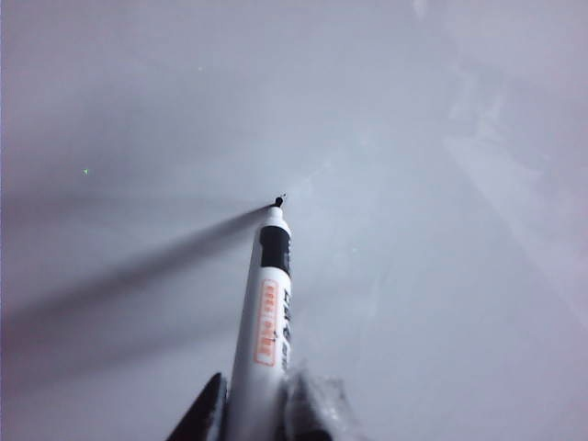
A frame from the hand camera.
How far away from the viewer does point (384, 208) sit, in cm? 18.6 cm
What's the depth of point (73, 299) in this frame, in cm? 23.6 cm
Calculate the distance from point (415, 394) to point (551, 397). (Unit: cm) 6.8 cm
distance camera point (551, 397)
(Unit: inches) 8.4 in
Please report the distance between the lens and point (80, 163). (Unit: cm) 19.9 cm
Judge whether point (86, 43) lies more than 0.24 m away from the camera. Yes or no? no
